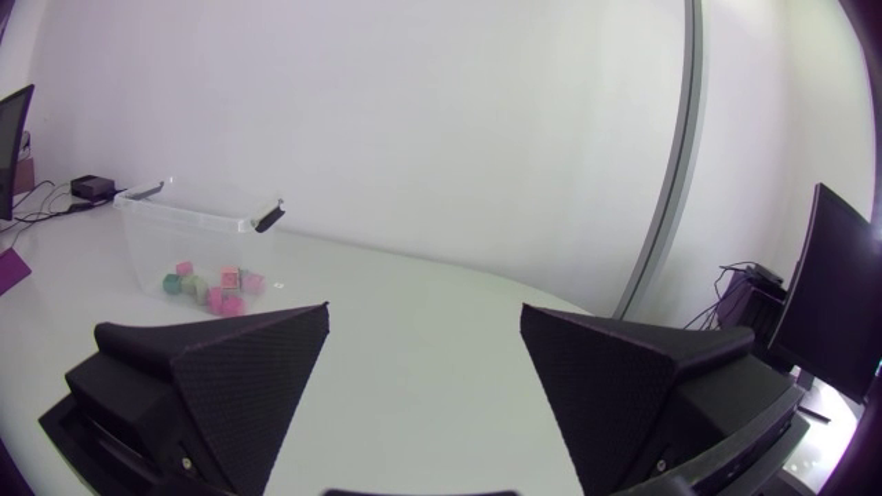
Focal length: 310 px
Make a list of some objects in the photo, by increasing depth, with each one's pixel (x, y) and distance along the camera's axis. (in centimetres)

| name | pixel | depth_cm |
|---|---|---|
| clear plastic bin | [189, 245] | 35.8 |
| pink cube | [229, 276] | 38.8 |
| pink cube | [215, 295] | 39.8 |
| pink cube | [232, 305] | 40.9 |
| pink cube | [252, 283] | 42.1 |

